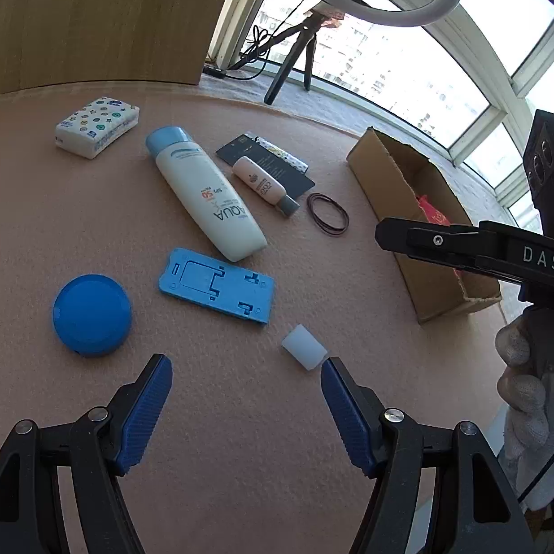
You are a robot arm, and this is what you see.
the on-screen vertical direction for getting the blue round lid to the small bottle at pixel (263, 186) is up
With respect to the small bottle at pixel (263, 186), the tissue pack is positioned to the left in the frame.
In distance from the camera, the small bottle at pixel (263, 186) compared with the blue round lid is farther.
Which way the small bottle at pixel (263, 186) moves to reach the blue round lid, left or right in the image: left.
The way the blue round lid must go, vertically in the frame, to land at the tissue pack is up.
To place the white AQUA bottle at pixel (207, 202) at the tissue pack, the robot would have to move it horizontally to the left in the image.
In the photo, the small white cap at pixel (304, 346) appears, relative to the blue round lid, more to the right.
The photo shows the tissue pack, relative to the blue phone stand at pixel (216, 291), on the left.
